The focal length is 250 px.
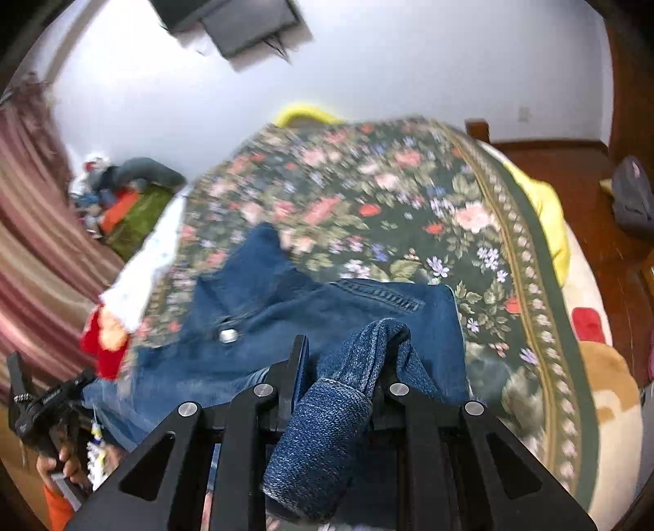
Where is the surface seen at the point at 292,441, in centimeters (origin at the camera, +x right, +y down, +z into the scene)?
(-1.0, 4.7, 5.9)

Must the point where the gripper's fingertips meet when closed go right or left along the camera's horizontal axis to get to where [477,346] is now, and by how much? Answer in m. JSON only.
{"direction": "right", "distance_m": 0.126}

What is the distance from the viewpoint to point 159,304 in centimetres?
44.4

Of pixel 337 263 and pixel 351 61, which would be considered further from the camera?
pixel 351 61

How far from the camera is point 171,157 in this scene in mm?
1257

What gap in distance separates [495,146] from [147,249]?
1777mm

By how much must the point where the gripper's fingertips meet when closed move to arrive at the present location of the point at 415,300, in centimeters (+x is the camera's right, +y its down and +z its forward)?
(7.2, -1.6, 7.7)

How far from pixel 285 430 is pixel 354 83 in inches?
53.15

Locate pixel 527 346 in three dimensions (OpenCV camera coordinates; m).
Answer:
(0.178, 0.063, 0.166)

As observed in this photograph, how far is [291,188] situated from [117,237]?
143.5cm

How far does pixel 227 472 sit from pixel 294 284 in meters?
0.22

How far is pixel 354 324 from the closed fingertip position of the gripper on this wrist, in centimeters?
9.5

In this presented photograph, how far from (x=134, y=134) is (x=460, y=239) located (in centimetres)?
185.2

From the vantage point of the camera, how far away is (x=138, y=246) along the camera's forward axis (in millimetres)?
1248

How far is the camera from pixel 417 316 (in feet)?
0.63

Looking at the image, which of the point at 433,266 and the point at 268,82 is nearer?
the point at 433,266

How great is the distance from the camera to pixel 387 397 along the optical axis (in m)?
0.08

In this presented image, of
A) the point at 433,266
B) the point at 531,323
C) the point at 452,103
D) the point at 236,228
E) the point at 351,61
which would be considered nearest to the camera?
the point at 531,323

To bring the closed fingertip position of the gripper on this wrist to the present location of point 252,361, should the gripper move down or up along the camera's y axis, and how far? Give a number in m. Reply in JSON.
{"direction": "down", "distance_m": 0.061}

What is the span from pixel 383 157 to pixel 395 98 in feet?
3.13

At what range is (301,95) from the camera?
1027mm

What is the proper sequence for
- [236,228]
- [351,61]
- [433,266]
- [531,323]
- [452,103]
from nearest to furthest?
[531,323], [433,266], [236,228], [351,61], [452,103]

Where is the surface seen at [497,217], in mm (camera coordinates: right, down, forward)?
(205, -71, 250)

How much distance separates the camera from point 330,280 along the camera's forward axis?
0.881 feet

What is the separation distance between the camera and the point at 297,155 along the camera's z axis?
1.704ft

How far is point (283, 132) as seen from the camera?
569 millimetres
